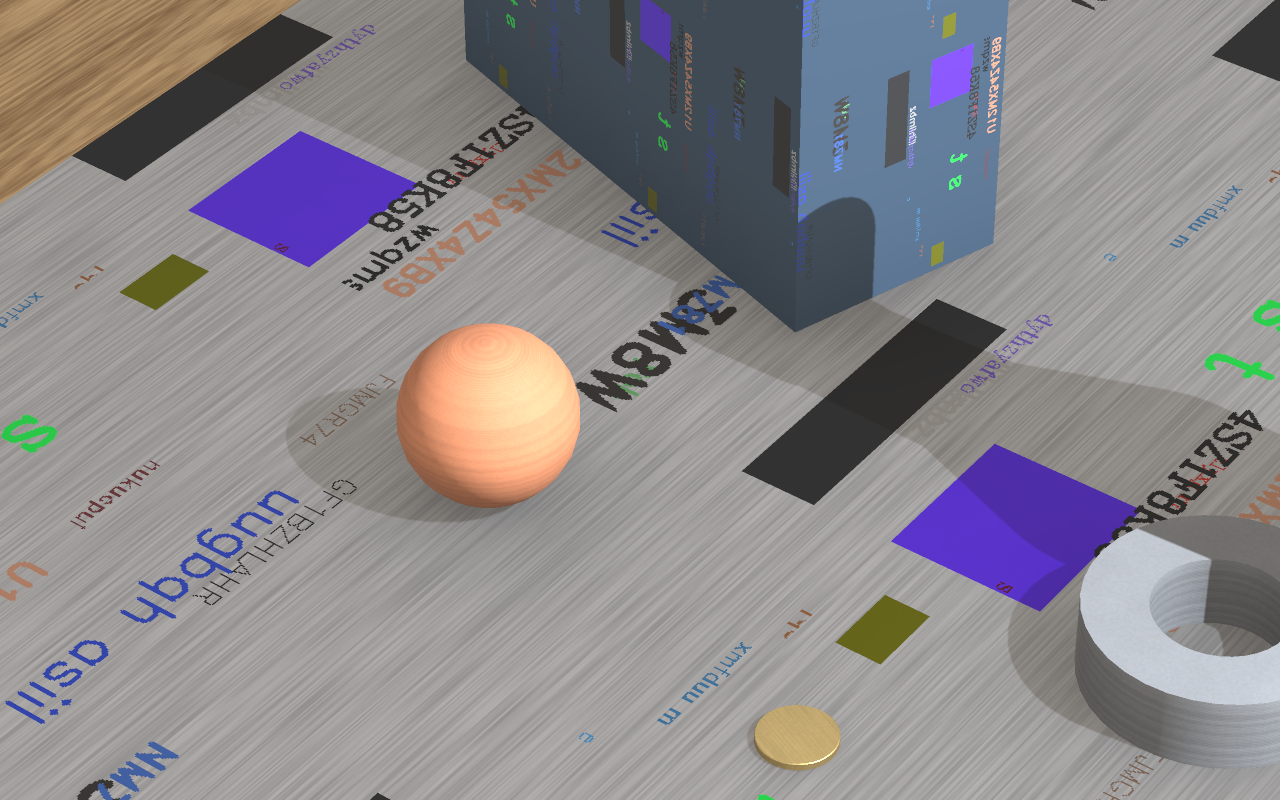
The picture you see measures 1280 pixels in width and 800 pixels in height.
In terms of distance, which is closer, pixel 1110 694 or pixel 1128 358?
pixel 1110 694

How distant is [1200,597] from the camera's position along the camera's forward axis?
89.9 cm

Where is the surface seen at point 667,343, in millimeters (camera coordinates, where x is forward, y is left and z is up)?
(985, -7, 14)

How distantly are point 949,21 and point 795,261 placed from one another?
6.9 cm

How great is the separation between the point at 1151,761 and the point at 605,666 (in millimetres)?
123

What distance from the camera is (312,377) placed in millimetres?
975

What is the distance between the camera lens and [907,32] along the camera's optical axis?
0.953m

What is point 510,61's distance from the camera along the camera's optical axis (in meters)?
1.059

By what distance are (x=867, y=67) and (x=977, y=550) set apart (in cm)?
11.9

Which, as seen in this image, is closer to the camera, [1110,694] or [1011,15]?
[1110,694]

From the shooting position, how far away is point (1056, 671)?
89.2cm

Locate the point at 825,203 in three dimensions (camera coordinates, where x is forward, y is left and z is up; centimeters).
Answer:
(96.8, -4.5, 4.7)

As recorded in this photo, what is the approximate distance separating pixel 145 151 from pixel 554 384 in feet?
0.600

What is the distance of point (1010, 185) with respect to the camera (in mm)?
1035

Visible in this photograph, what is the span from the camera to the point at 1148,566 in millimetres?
890

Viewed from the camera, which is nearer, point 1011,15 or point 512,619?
point 512,619

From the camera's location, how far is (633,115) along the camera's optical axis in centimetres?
101.4
